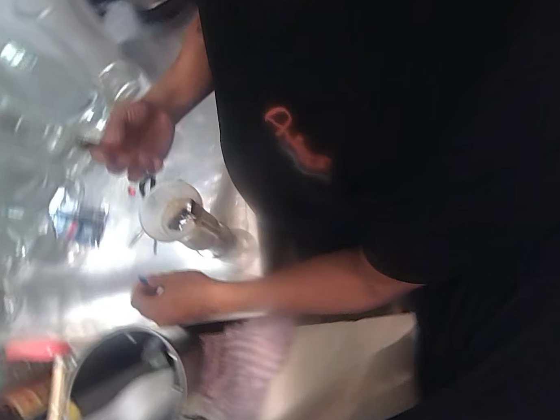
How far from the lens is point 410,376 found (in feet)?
1.45

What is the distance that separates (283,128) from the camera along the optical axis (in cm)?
24.3

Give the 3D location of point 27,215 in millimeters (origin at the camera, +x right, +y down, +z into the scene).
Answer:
(-470, 11, 528)

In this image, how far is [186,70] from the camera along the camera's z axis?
41.2 cm

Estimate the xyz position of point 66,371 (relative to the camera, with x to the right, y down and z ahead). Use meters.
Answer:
(-0.299, 0.227, 0.396)

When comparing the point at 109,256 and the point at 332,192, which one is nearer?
the point at 332,192

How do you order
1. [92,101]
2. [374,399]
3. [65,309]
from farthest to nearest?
[92,101], [65,309], [374,399]

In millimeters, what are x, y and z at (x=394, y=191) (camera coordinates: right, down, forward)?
(171, -28, 421)

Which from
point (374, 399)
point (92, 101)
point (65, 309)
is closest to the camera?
point (374, 399)

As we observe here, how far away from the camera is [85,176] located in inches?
23.65

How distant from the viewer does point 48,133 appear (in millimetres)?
558

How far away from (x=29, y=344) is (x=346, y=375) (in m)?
0.51

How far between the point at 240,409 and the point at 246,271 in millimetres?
213

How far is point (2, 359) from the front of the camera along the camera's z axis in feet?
1.57

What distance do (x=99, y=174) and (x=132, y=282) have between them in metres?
0.24

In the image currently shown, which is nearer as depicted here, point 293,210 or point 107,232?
point 293,210

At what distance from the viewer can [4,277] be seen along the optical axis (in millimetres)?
544

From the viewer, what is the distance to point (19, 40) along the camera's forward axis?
1.562ft

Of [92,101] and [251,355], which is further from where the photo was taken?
[92,101]

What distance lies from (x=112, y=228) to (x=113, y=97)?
0.855 ft

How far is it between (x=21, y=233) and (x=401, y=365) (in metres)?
0.70

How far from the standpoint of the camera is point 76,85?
626mm

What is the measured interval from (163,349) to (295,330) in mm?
220
